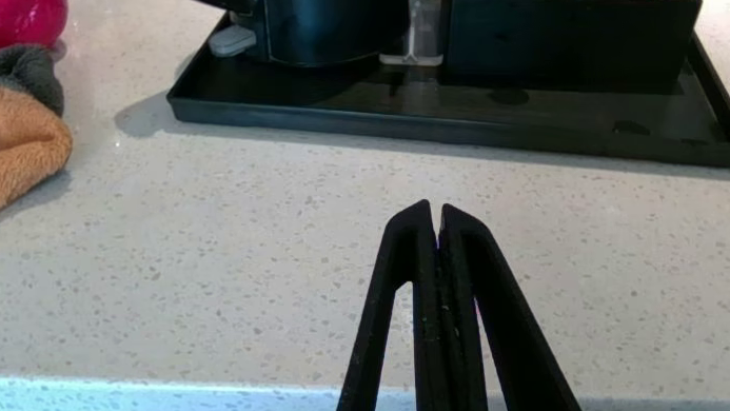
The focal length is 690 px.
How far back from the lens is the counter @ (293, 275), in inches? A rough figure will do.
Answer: 13
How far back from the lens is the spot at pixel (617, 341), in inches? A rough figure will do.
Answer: 12
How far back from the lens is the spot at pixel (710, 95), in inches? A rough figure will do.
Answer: 19
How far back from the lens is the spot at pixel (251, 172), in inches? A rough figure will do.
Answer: 16
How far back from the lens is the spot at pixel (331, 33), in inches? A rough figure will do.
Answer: 19
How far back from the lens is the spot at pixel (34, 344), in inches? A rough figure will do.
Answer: 12
